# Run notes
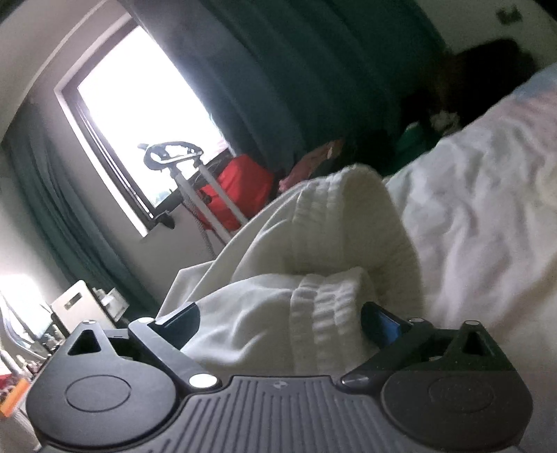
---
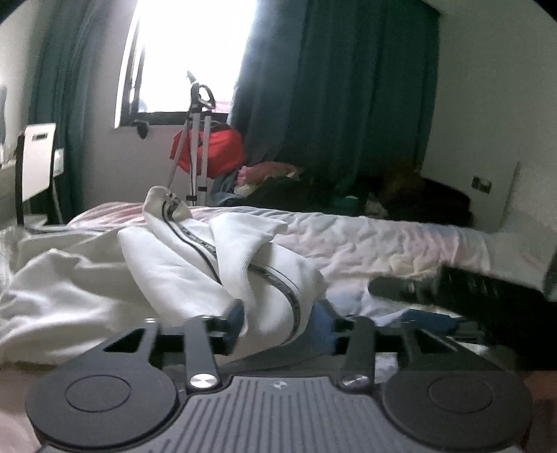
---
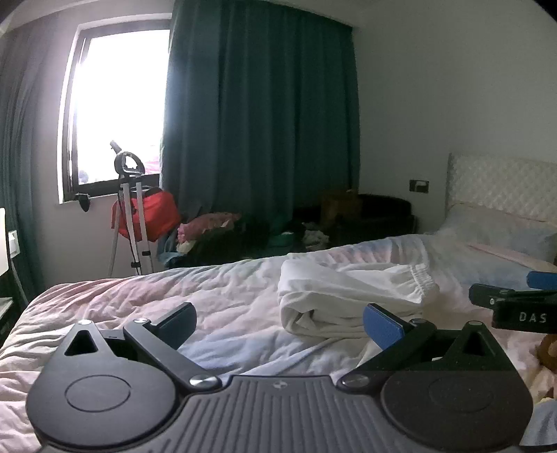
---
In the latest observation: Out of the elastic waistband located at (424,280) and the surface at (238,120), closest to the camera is the elastic waistband located at (424,280).
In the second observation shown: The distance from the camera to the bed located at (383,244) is 26in.
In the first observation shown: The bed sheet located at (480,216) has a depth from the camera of 8in.
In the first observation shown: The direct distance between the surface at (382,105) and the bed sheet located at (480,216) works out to 50in.
